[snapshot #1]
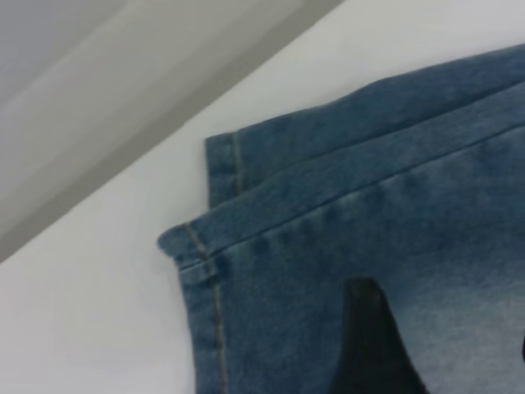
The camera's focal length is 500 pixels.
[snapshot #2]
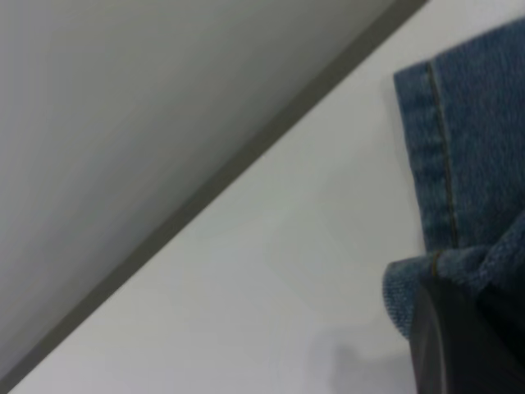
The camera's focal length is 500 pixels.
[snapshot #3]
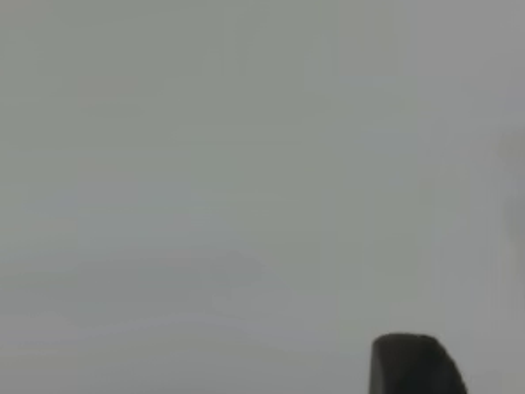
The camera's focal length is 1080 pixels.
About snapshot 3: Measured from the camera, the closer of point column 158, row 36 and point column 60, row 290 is point column 60, row 290.
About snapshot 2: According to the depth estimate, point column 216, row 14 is 28.8 centimeters from the camera.
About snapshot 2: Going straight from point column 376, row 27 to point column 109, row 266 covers 21.1 centimeters.
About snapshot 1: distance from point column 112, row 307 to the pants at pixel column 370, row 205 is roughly 14.3 centimeters
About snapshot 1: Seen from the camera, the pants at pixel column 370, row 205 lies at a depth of 23.1 centimeters.
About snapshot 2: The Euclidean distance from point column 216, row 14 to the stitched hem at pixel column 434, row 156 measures 15.2 centimeters.
